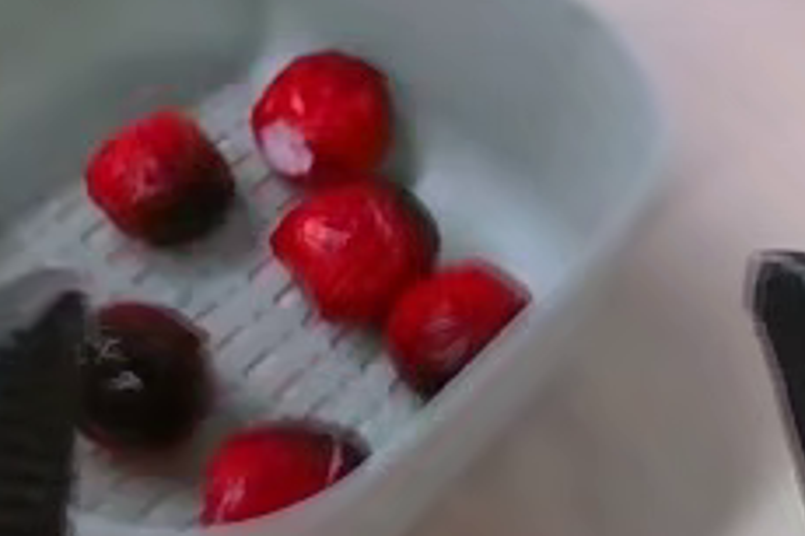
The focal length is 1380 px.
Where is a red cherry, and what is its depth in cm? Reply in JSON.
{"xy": [323, 127], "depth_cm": 29.5}
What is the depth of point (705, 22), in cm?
34.4
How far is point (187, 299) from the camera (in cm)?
27.9
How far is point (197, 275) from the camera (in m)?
0.283
